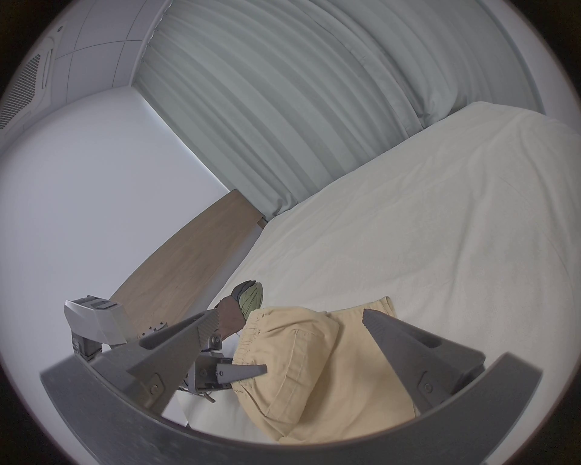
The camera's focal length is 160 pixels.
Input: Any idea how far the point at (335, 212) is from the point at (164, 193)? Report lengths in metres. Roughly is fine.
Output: Around 1.26m, point to point.
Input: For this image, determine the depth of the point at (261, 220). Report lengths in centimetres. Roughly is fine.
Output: Somewhere near 153cm.
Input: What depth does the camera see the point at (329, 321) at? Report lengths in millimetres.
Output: About 237mm.
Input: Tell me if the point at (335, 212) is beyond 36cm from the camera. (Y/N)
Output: Y
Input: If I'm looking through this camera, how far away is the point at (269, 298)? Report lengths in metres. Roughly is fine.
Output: It's 0.53m away.
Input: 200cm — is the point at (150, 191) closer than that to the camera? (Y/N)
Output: Y
